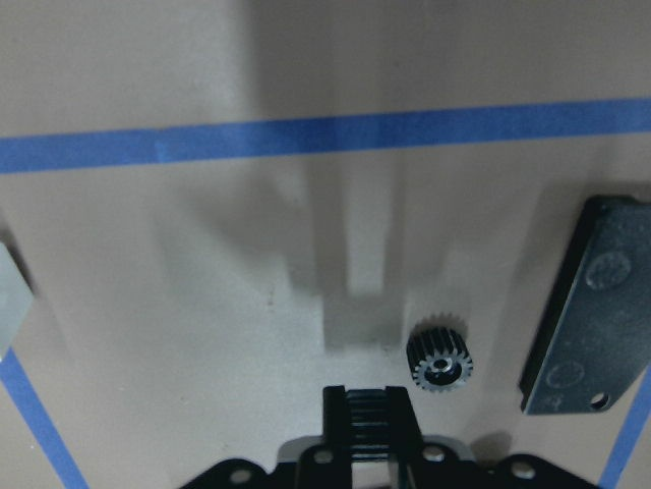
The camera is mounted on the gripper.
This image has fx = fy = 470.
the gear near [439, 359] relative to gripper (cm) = right: 2.6, up: 1.8, forward: 0.4
